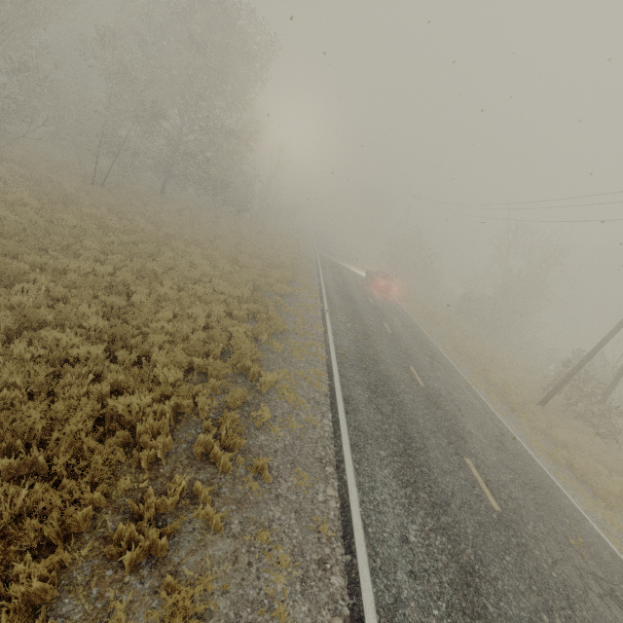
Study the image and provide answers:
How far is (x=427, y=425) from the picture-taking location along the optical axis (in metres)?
9.15

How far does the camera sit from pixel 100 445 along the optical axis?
480 cm

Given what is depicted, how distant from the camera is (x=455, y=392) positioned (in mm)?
12492

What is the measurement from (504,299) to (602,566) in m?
28.5

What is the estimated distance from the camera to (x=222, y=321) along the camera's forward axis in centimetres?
1025

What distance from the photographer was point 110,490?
14.8ft

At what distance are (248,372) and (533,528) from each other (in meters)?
7.50

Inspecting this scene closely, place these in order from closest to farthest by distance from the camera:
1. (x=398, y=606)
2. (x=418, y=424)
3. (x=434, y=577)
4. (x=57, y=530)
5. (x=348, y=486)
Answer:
(x=57, y=530), (x=398, y=606), (x=434, y=577), (x=348, y=486), (x=418, y=424)

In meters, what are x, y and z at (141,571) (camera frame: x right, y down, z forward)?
(-2.05, 3.14, 3.76)

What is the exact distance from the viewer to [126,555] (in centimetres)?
359

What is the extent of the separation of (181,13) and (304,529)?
26798 millimetres

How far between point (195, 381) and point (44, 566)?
4151 mm

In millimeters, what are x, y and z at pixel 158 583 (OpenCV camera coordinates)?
(-1830, 3248, 3719)

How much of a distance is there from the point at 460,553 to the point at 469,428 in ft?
17.0

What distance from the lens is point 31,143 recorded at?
23.1 m

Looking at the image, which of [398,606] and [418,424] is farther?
[418,424]

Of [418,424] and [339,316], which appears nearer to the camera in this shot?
[418,424]

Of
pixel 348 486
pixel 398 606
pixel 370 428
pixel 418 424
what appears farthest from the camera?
pixel 418 424

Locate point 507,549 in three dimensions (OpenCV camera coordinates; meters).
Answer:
(3.81, 4.63, 6.05)

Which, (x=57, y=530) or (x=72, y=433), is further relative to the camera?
(x=72, y=433)

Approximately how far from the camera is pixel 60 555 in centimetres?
344

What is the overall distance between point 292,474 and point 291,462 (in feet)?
0.88

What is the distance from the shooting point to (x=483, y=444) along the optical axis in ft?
31.2
